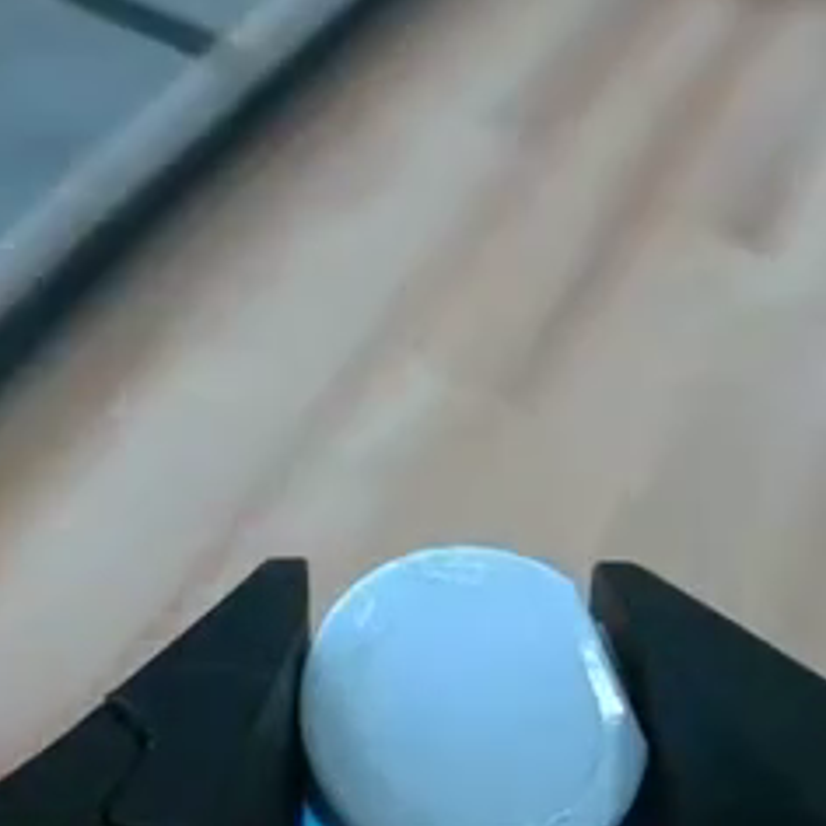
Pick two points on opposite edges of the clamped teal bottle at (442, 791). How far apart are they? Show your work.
True size ≈ 2.4 cm
Endpoints: (310, 787), (635, 797)
Size in the image = sqrt((635 - 310)^2 + (797 - 787)^2) = 325 px
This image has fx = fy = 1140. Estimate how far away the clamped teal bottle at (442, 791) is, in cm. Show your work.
Distance = focal length * true size / size in the image = 1140 * 2.4 / 325 = 8.4 cm
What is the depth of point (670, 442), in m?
0.358
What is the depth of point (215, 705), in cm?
7.6
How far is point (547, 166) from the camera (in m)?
0.432
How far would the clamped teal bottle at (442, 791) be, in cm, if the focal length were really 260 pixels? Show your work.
Distance = focal length * true size / size in the image = 260 * 2.4 / 325 = 1.9 cm
